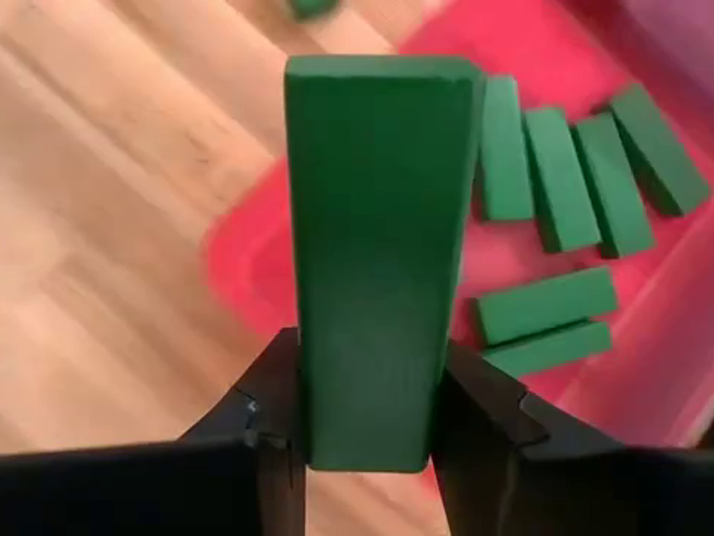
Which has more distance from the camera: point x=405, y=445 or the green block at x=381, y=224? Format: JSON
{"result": "point x=405, y=445"}
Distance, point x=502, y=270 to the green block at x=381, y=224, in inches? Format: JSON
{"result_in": 7.9}
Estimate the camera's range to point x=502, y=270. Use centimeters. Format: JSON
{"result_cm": 25.5}
